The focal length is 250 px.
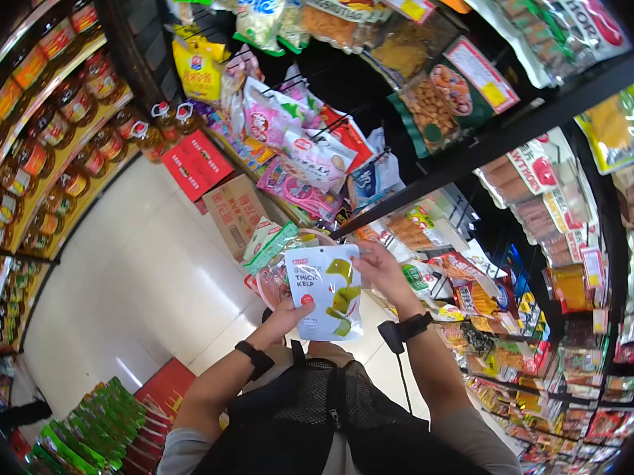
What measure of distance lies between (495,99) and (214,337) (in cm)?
150.2

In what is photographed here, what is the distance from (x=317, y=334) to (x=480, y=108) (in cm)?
58.6

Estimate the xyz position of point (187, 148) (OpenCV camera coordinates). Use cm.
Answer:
(-70.0, -48.7, 112.7)

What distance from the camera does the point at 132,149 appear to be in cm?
112.3

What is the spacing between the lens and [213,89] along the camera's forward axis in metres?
0.844

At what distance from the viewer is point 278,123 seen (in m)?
0.741

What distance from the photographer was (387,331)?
1.415ft

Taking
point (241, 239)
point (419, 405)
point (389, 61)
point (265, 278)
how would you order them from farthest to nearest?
point (241, 239) → point (265, 278) → point (389, 61) → point (419, 405)

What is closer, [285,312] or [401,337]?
[401,337]

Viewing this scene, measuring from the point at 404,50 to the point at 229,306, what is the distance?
135.7cm

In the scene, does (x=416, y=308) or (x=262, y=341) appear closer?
(x=416, y=308)

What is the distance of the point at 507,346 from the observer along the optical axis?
0.694m

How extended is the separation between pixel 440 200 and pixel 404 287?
32.2cm

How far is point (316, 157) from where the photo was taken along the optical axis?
74.6cm

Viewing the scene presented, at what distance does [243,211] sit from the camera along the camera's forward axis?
3.619 ft

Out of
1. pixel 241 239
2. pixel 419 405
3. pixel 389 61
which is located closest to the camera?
pixel 419 405

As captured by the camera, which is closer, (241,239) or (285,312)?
(285,312)

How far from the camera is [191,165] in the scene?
1.123 metres

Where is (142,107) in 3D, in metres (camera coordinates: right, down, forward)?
(-1.151, -0.862, 1.128)

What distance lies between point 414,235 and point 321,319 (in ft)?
1.165

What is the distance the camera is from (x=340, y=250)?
20.09 inches

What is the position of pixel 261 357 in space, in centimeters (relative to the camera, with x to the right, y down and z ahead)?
(-11.5, 25.1, 45.5)

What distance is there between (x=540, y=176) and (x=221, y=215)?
116.4 centimetres
